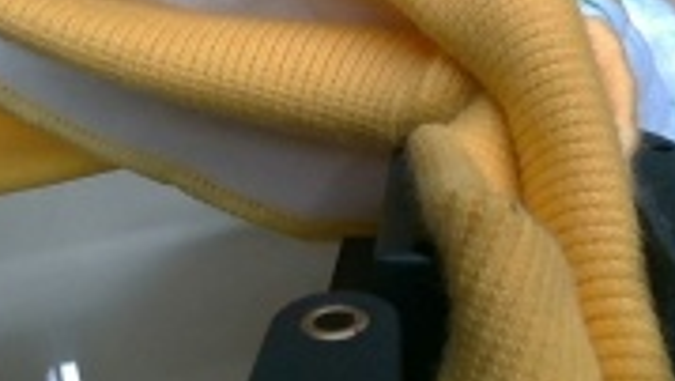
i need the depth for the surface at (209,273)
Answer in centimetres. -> 25.0 centimetres
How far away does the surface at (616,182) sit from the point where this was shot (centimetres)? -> 7.9 centimetres
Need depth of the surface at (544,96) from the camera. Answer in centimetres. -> 8.1 centimetres
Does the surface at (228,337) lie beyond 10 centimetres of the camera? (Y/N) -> Y
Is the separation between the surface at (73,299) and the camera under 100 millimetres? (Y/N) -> N
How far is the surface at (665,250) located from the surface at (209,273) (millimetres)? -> 189 millimetres
